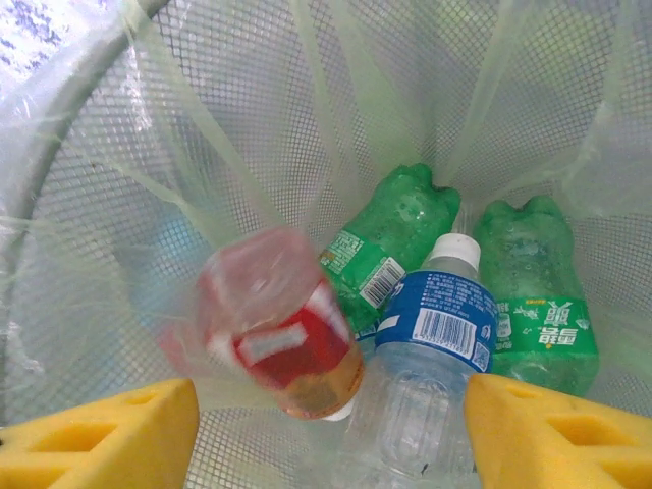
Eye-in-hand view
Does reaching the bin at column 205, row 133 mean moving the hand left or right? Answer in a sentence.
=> The bin at column 205, row 133 is positioned to the gripper's left.
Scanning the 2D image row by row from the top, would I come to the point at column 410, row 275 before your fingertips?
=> Yes.
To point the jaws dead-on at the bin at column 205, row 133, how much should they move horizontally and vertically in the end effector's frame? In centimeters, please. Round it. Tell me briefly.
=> Go 5 centimeters left and 4 centimeters up.
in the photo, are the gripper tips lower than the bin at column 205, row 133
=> Yes.
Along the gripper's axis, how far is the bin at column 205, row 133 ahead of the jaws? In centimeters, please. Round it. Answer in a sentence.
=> In the pointing direction, the distance still to close between the jaws and the bin at column 205, row 133 is 10 centimeters.
